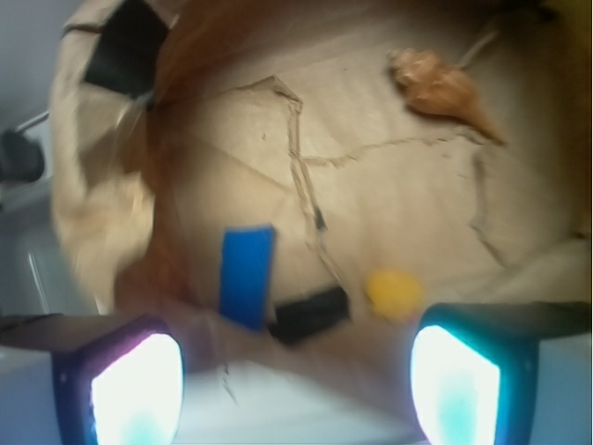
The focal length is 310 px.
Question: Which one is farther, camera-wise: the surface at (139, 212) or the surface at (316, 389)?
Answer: the surface at (316, 389)

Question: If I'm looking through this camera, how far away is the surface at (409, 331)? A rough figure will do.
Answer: 8 inches

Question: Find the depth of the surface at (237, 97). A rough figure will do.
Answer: 8 inches

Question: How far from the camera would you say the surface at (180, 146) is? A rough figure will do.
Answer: 8 inches

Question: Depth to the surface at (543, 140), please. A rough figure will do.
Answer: 7 inches

